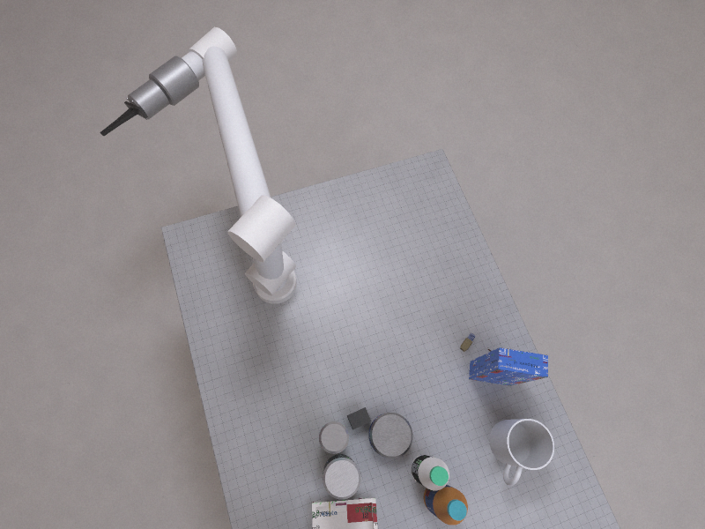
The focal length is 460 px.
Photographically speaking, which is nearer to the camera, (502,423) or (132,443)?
(502,423)

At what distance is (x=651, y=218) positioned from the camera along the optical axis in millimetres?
1873

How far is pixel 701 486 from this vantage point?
5.071 ft

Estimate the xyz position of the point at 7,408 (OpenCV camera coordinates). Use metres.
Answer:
(-1.127, 0.471, 1.516)

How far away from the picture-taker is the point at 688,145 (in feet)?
6.568

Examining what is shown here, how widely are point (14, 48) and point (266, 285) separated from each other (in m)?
1.939

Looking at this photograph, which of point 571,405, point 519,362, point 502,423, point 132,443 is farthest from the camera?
point 571,405

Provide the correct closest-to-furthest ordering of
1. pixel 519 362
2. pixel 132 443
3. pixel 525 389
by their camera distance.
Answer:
pixel 519 362
pixel 525 389
pixel 132 443

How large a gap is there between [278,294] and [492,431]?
52.2 cm

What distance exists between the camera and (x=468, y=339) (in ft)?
3.269

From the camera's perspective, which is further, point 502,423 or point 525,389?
point 525,389

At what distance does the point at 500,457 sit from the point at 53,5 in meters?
2.526

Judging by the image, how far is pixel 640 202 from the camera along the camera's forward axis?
1895 mm

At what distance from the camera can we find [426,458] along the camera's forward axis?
2.776 ft

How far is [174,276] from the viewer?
102.4cm

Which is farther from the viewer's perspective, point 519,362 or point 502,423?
point 502,423

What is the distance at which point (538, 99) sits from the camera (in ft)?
6.700

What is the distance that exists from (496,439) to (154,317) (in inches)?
48.57

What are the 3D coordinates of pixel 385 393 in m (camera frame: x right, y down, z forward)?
(0.069, 0.268, 0.964)

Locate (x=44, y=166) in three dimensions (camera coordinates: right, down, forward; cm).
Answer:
(-120.3, -38.4, 181.3)

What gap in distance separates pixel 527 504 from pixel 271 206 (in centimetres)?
75.4

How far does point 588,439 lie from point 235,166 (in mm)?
1488

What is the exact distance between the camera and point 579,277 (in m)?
1.772
